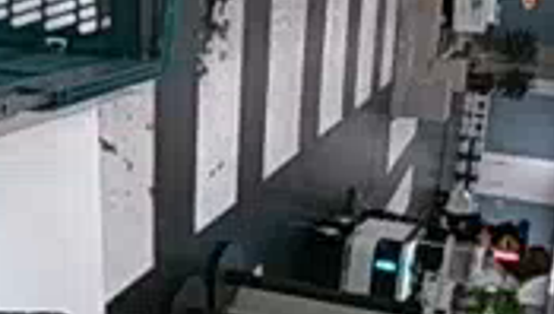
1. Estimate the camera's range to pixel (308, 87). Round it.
Roughly 394 centimeters from the viewpoint.
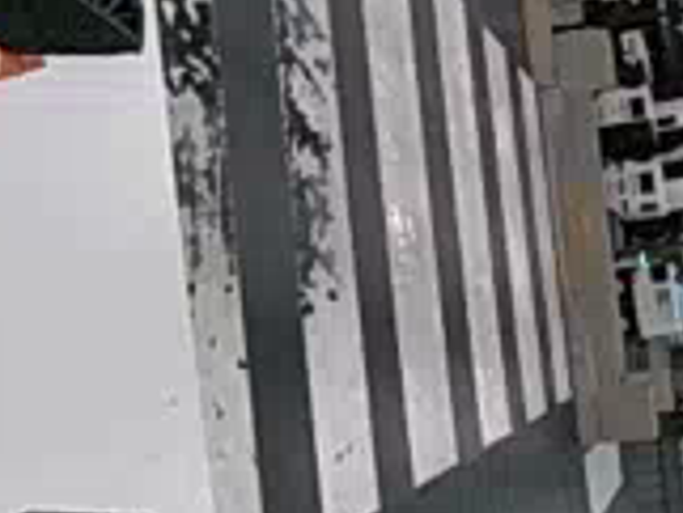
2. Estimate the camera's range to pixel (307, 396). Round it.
Roughly 256 centimeters from the viewpoint.
